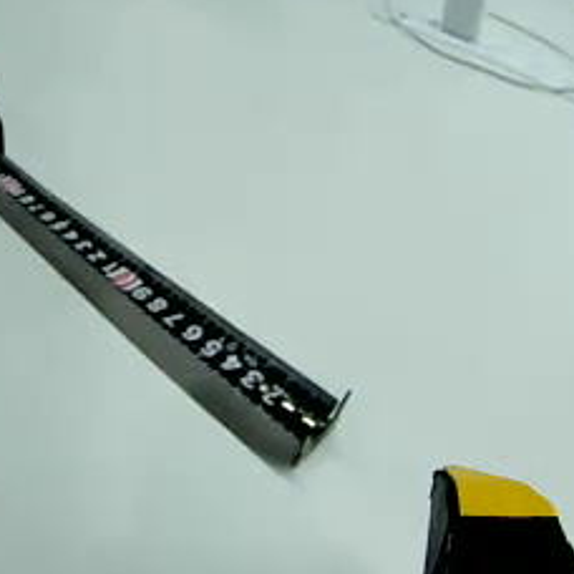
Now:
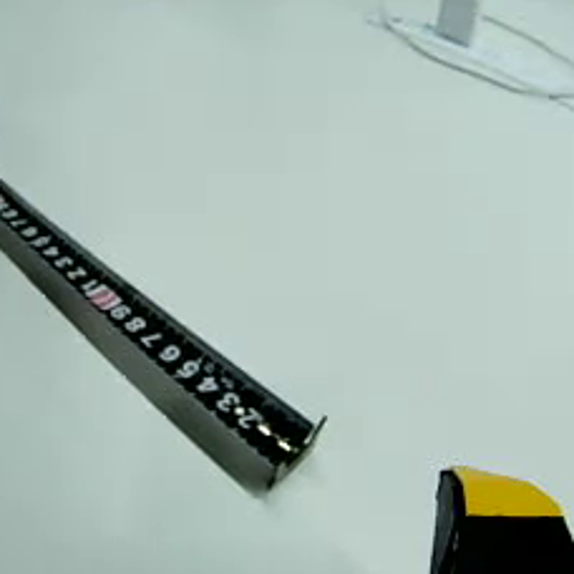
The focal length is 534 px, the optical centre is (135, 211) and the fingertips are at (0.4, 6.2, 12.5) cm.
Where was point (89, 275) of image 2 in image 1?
[109, 258]
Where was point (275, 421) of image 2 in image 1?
[299, 397]
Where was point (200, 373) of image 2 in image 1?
[223, 352]
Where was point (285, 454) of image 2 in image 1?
[310, 429]
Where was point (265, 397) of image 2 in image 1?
[289, 374]
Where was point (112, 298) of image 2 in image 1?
[133, 279]
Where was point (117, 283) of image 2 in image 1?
[137, 265]
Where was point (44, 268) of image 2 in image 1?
[63, 251]
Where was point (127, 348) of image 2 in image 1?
[150, 328]
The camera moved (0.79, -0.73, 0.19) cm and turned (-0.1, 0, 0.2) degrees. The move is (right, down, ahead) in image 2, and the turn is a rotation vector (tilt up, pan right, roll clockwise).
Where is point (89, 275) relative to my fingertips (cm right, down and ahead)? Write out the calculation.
In image 1: (109, 258)
Lens distortion: small
With the camera's turn undone = (109, 258) rotated by (0.1, 0, -0.2) degrees = (109, 257)
Parallax in x = 109 - 89 = 20 px
Pixels from centre = 109 - 135 = -26 px
Depth = (focal length * move right - pixels from centre * move ahead) / parallax = (534 * 0.79 - (-26) * 0.19) / 20 = (421.86 - (-4.94)) / 20 = 426.8 / 20 = 21.3 cm
Right of the camera = (x - centre x) * depth / focal length = (89 - 135) * 21.3 / 534 = -1.8 cm
Down from the camera = (y - centre y) * depth / focal length = (275 - 211) * 21.3 / 534 = 2.6 cm
From the fingertips = (right, down, depth) - fingertips = (-1.8, 2.6, 21.3) - (0.4, 6.2, 12.5) = (-2.2, -3.6, 8.8) cm
Between the fingers? no
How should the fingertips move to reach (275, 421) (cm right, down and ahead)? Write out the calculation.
In image 1: (299, 397)
Lens distortion: significant, but it mostly cancels in the depth
With the camera's turn undone = (299, 397) rotated by (0.1, 0, -0.2) degrees = (300, 395)
Parallax in y = 395 - 421 = -26 px
Pixels from centre = 395 - 211 = 184 px
Depth = (focal length * move down - pixels from centre * move ahead) / parallax = (534 * (-0.73) - 184 * 0.19) / (-26) = (-389.82 - 34.96) / (-26) = -424.78 / (-26) = 16.3 cm
Right of the camera ~ 4.6 cm
Down from the camera ~ 7.0 cm
From the fingertips = (right, down, depth) - fingertips = (4.6, 7.0, 16.3) - (0.4, 6.2, 12.5) = (4.2, 0.8, 3.8) cm
Between the fingers? no
